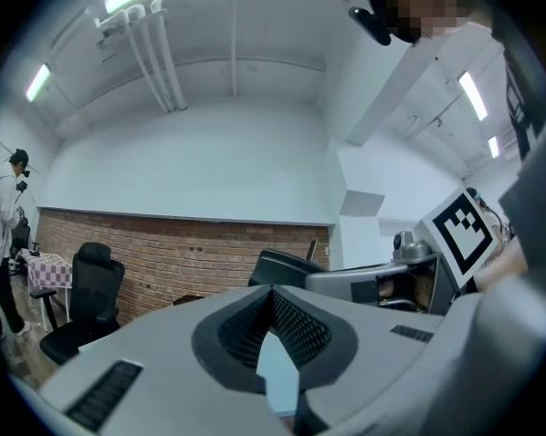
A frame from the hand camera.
A string stretched from the surface at (220, 193) to the surface at (397, 225) would measure 177.3cm.
The range from the camera to the surface at (157, 143) is 102.4cm.
The surface at (397, 225) sits 119.6cm from the camera.
Judging by eye, the surface at (220, 193) is 96.9cm from the camera.
Measured from the camera, the surface at (209, 135) is 111.5cm away.
From the surface at (269, 245) to the surface at (209, 135) it is 115.4cm.
The distance between the lens and the surface at (269, 245) is 104.7cm.
